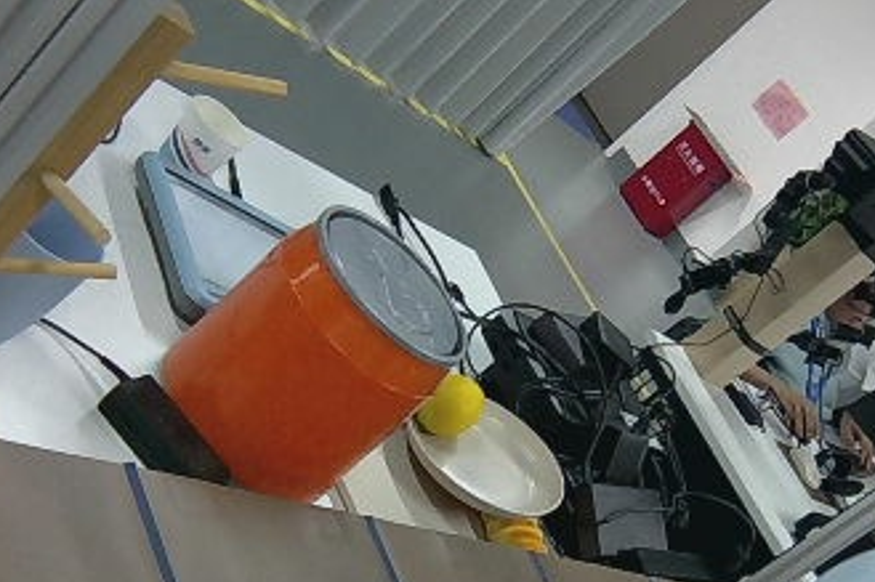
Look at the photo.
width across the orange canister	163 millimeters
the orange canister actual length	239 millimeters
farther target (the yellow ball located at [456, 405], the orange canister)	the yellow ball
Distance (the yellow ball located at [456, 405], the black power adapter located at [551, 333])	301 millimeters
